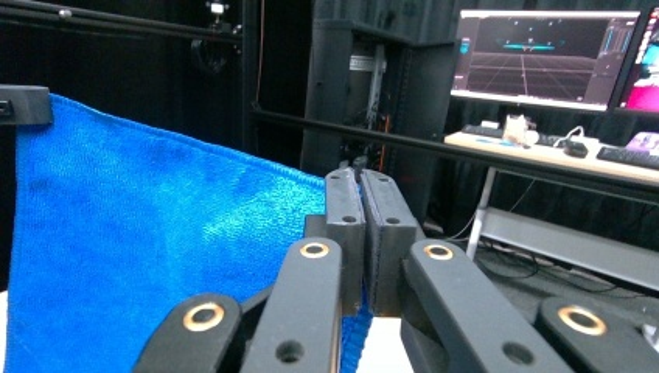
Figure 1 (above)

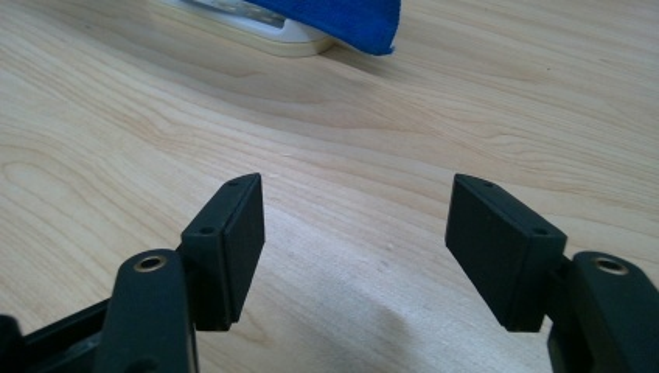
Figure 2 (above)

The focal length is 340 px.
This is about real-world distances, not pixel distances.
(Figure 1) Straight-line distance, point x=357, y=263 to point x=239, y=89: 163.3 cm.
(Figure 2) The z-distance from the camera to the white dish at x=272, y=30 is 22.0 cm.
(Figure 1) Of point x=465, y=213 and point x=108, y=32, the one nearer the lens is point x=108, y=32.
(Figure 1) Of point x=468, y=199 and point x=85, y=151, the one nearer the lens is point x=85, y=151.
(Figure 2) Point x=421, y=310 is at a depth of 12.9 cm.
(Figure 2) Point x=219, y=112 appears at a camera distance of 19.2 cm.
